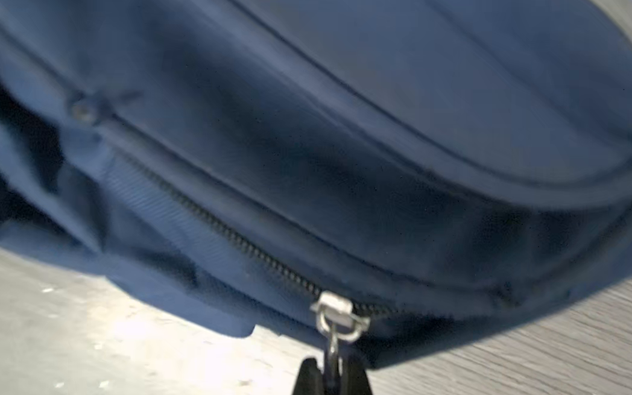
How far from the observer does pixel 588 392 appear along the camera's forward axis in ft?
0.66

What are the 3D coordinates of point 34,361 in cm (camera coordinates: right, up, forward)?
(-13.8, -7.4, 21.7)

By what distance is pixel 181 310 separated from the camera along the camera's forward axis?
19.8 cm

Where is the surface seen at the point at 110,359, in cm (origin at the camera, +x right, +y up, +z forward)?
(-10.0, -7.3, 21.4)

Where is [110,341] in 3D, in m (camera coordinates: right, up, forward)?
(-0.100, -0.064, 0.213)

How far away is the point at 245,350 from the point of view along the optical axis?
8.25 inches

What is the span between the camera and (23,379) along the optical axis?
0.22 meters

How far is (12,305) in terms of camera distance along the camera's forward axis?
0.703 ft

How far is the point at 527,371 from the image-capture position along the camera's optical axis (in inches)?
7.96

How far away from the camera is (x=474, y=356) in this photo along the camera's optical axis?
20.3cm

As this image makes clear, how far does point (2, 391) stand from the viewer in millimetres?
219

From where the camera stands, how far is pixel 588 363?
0.656ft
